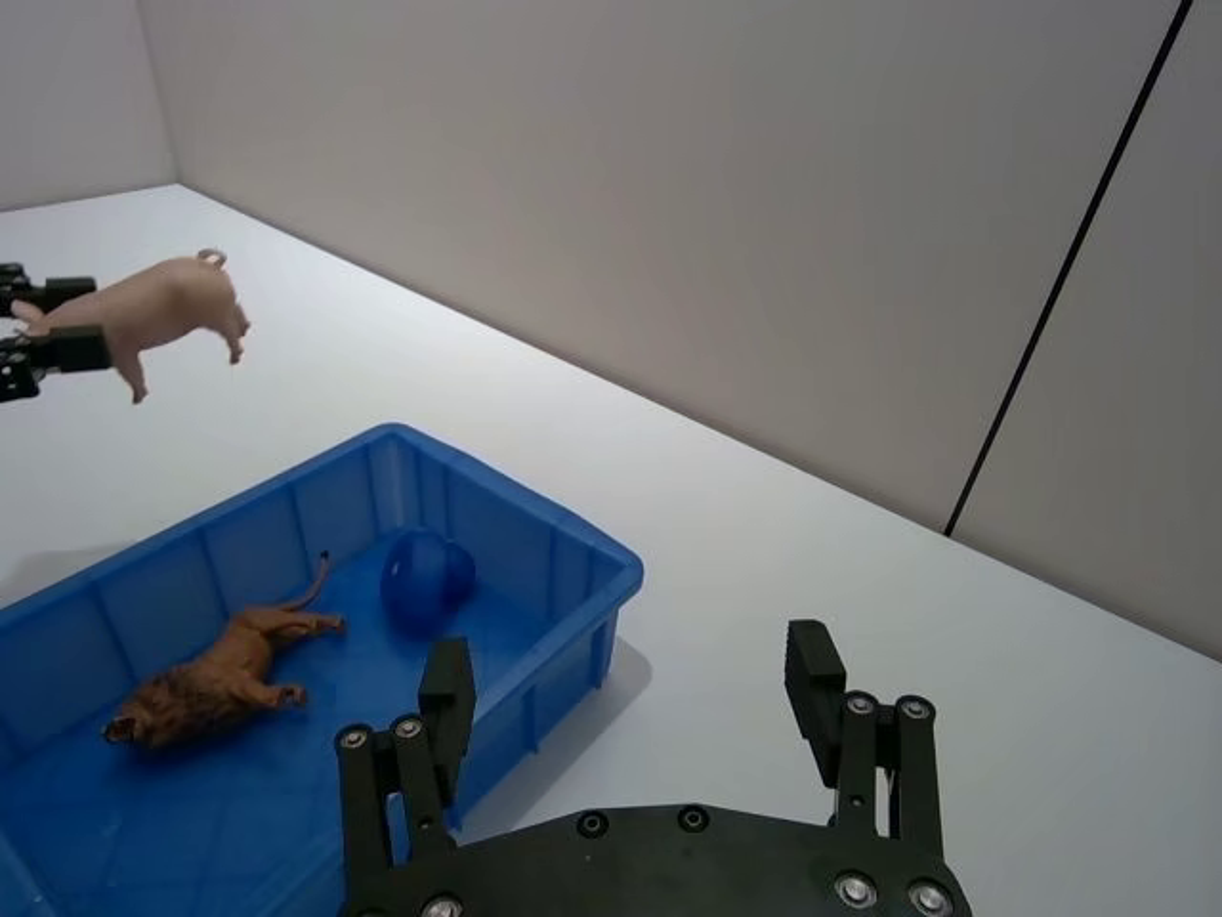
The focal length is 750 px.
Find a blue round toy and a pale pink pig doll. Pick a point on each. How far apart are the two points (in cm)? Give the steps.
Blue round toy: at (430, 572), depth ≈ 37.9 cm
Pale pink pig doll: at (176, 297), depth ≈ 34.6 cm
Offset across the image ≈ 17.2 cm
Depth offset = 37.9 − 34.6 = 3.3 cm
Distance = √(offset across the image² + depth offset²) = √(17.2² + 3.3²) = 17.5 cm
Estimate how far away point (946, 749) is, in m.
0.356
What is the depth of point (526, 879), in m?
0.105
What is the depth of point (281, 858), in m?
0.288
